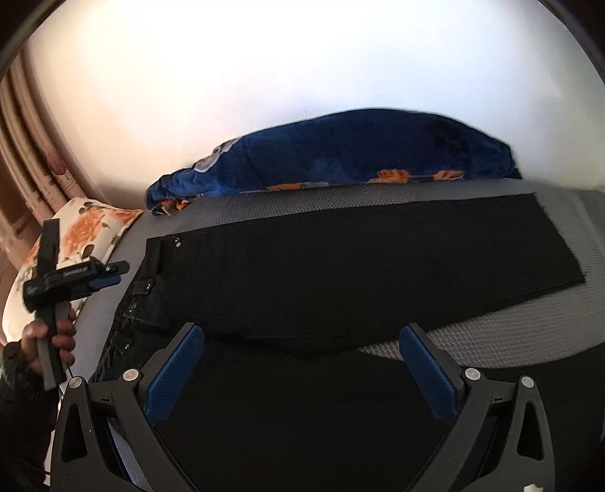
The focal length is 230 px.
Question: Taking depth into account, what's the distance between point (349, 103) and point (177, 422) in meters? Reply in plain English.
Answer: I get 0.512 m.

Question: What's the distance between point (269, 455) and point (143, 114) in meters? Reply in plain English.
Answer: Roughly 0.741 m in a straight line.

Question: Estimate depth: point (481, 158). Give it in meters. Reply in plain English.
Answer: It's about 0.274 m away.

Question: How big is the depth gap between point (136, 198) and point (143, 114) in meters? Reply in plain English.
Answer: Point (136, 198) sits 0.257 m further back.

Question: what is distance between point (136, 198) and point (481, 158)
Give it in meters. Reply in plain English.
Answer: approx 1.001 m

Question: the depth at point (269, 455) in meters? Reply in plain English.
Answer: The depth is 0.142 m.

